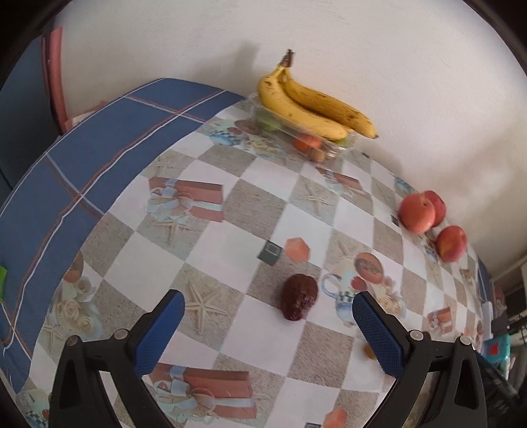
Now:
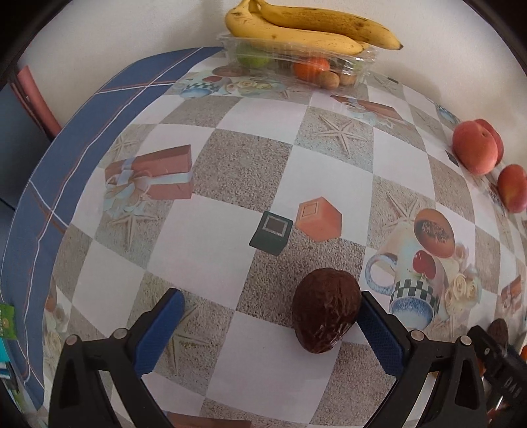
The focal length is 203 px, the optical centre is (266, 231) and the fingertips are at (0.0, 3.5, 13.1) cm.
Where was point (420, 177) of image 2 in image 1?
[364, 232]
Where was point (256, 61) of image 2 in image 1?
[270, 127]
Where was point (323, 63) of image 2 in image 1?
[317, 143]
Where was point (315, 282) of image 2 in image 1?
[295, 279]
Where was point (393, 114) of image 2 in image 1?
[357, 185]
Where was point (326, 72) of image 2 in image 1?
[316, 151]
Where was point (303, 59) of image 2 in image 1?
[304, 137]
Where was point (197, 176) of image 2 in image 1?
[227, 209]
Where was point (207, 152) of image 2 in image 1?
[234, 194]
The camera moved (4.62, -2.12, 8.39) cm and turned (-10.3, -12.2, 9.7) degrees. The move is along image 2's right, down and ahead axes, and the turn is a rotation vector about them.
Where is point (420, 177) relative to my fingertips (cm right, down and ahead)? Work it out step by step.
Same point in image 1: (364, 232)
Lens distortion: too large to triangulate
Depth by eye ≈ 14.0 cm
Right of the camera ≈ 14.0 cm
Down from the camera ≈ -4.9 cm
Offset = (right, down, depth) − fingertips = (14.0, -4.9, 14.0) − (0.0, 3.5, 13.1) = (14.0, -8.4, 0.9) cm
Between the fingers? no
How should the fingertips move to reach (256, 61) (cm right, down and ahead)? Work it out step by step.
Same point in image 1: (270, 127)
Lens distortion: large, but it mostly cancels out here
Corrected for the turn = (270, 127) rotated by (10.3, 12.2, -9.7) degrees = (293, 70)
Parallax in x = 293 − 256 = 37 px
Pixels from centre = 293 − 266 = 27 px
Depth = (focal length × move right − pixels from centre × move ahead) / parallax = (203 × 4.62 − 27 × 8.39) / 37 = (937.86 − 226.53) / 37 = 711.33 / 37 = 19.2 cm
Right of the camera ≈ -1.3 cm
Down from the camera ≈ -22.0 cm
Offset = (right, down, depth) − fingertips = (-1.3, -22.0, 19.2) − (0.0, 3.5, 13.1) = (-1.3, -25.5, 6.1) cm
Between the fingers? no
